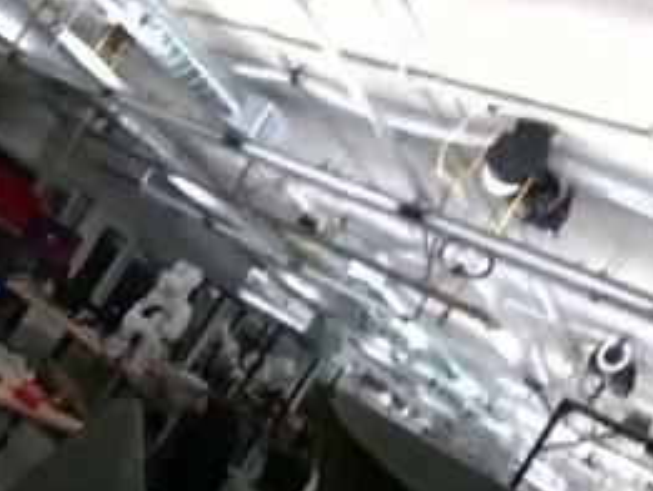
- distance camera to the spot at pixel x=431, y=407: 5.32 metres
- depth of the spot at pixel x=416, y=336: 5.42 metres
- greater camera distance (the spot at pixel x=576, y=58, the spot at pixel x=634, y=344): The spot at pixel x=634, y=344
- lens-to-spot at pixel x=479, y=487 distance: 0.08 metres
